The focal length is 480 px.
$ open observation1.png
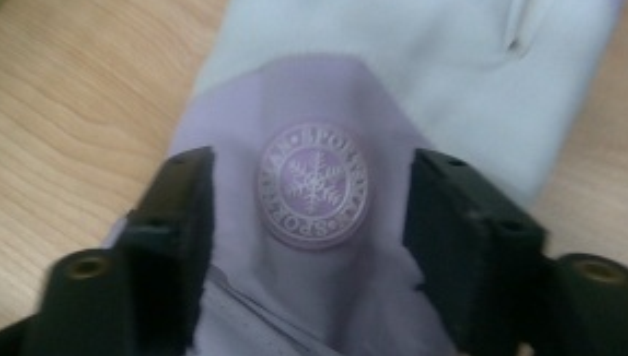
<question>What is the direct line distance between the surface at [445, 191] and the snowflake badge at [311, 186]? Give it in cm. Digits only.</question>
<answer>4</answer>
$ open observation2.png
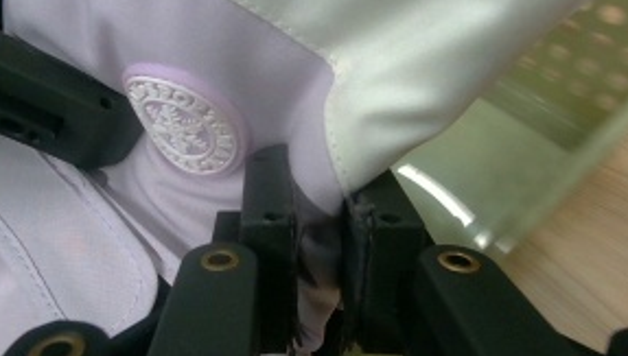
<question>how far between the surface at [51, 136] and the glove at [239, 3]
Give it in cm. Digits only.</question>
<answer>5</answer>
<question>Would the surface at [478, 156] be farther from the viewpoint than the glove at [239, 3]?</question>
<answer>Yep</answer>
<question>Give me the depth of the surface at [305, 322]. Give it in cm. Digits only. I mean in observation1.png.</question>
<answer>11</answer>
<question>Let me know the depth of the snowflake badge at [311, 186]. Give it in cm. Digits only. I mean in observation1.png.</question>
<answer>12</answer>
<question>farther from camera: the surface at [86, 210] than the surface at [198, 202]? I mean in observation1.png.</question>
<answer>Yep</answer>
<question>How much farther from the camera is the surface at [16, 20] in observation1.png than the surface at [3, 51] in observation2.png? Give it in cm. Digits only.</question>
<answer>13</answer>
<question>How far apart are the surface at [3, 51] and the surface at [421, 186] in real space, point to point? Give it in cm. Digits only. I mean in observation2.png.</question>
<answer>21</answer>
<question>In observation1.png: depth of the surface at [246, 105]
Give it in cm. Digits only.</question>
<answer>12</answer>
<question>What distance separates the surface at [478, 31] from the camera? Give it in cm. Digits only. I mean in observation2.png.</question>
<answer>7</answer>
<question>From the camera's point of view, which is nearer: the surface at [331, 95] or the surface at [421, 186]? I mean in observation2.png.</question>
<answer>surface at [331, 95]</answer>
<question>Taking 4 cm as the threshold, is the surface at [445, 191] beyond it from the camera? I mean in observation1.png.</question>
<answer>Yep</answer>
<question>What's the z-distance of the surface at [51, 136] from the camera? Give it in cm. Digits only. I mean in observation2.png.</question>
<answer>9</answer>
